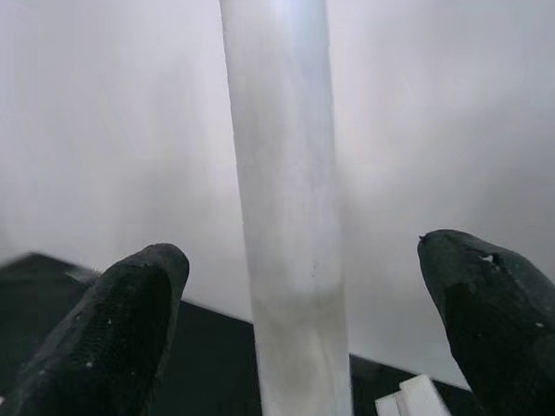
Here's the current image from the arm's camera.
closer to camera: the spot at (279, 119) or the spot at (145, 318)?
The spot at (145, 318)
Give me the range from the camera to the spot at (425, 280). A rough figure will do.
9 cm
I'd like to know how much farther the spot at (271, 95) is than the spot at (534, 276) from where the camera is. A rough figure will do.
3 cm
